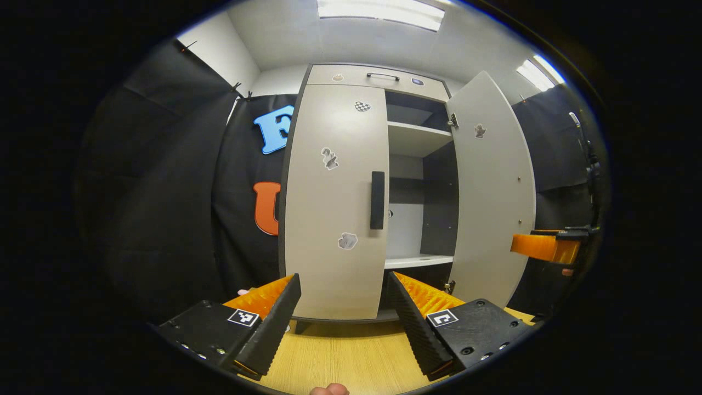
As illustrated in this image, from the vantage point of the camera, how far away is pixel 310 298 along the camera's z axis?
39.1 centimetres

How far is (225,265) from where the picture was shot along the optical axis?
72.0 centimetres

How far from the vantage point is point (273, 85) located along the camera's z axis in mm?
919

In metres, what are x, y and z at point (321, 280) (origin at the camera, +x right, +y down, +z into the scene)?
(-0.073, 0.229, 0.396)

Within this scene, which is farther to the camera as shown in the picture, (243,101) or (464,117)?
(243,101)

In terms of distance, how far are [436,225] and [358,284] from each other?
0.381 metres

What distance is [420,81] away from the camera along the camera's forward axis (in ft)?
1.488

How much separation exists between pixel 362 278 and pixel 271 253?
58.5 cm

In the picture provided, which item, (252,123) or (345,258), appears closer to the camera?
(345,258)

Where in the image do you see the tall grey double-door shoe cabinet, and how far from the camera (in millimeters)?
(340, 203), 406 millimeters

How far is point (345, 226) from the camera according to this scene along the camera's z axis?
406mm

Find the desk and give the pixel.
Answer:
[340,356]

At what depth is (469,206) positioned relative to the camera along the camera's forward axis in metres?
0.398

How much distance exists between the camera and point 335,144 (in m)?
0.410

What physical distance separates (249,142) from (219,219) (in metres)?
0.496

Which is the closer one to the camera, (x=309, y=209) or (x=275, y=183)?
(x=309, y=209)

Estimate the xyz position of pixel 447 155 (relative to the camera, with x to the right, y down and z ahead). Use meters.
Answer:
(0.330, -0.171, 0.510)

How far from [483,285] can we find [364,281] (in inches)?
12.39

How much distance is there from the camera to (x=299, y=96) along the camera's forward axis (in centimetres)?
40.9
